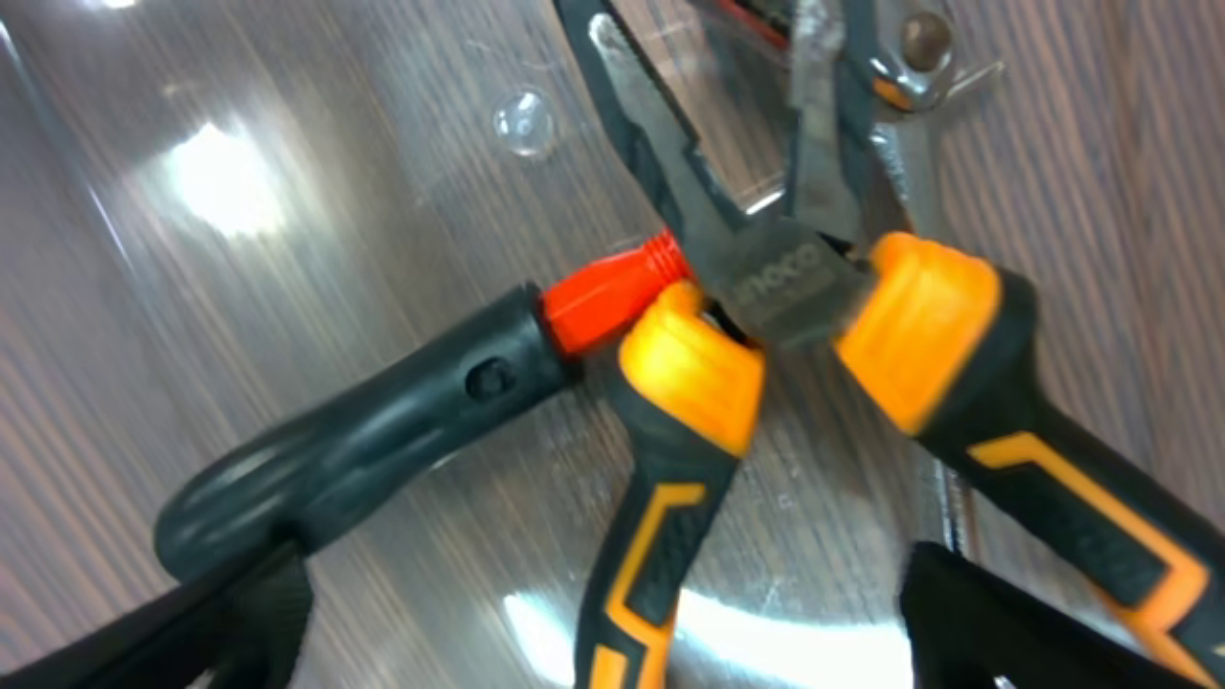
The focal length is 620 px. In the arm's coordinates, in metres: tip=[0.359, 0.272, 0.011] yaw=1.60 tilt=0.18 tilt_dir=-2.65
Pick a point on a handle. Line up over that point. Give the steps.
Handle: pixel (686, 385)
Going straight down, the gripper lands at: (605, 570)
Error right in the picture ≈ 0.011 m
Error up in the picture ≈ 0.032 m
Picture right, in the arm's axes = (cos(yaw), sin(yaw)) = (cos(1.60), sin(1.60)) = (-0.029, 1.000)
Picture up, in the arm's axes = (-sin(yaw), cos(yaw)) = (-1.000, -0.029)
Move = error right × picture right + error up × picture up = 0.011 × (-0.029, 1.000) + 0.032 × (-1.000, -0.029) = (-0.032, 0.010) m
Goal = tip + move = (0.359, 0.272) + (-0.032, 0.010) = (0.327, 0.282) m
Length of the move = √((-0.032)² + 0.010²) = 0.034 m
Lined up before moving (within 0.02 m)? 0.034 ≥ 0.02, so no
